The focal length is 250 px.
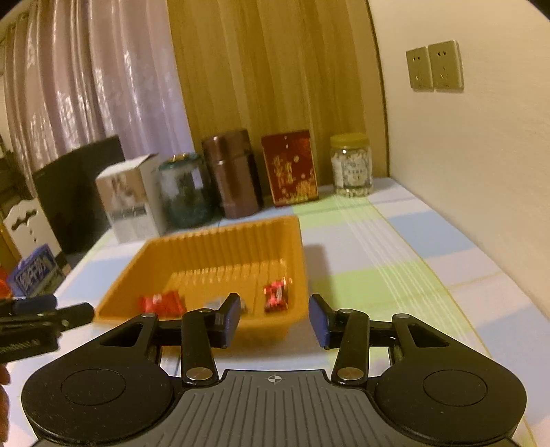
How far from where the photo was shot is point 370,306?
295 millimetres

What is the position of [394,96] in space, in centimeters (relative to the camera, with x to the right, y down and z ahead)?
(29.4, -34.6, 51.5)

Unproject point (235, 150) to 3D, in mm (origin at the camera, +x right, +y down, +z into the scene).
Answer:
(-83, -187, 526)

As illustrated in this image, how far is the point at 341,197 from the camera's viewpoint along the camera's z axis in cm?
58.8

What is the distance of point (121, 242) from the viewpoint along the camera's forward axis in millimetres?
577

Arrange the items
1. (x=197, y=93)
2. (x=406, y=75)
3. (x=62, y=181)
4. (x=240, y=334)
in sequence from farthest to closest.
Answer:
(x=62, y=181), (x=197, y=93), (x=406, y=75), (x=240, y=334)

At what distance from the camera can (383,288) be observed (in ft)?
1.035

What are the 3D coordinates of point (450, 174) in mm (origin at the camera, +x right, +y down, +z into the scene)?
(328, -117, 387)

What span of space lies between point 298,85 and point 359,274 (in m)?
0.465

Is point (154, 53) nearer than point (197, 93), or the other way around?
point (197, 93)

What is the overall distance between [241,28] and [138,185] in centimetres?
44.7

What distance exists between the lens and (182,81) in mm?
517

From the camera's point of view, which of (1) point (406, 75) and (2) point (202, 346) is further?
(1) point (406, 75)

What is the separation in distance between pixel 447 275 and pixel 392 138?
0.432 m

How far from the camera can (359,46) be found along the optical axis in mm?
489

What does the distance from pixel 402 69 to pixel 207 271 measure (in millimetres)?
588

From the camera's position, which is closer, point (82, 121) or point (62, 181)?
point (62, 181)

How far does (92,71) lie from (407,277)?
1899 millimetres

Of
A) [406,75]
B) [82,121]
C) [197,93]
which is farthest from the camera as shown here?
[82,121]

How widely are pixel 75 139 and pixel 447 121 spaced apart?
6.353 ft

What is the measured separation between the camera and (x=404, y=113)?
1.621ft

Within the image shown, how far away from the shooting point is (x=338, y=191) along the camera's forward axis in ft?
1.969

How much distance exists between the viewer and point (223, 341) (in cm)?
8.9
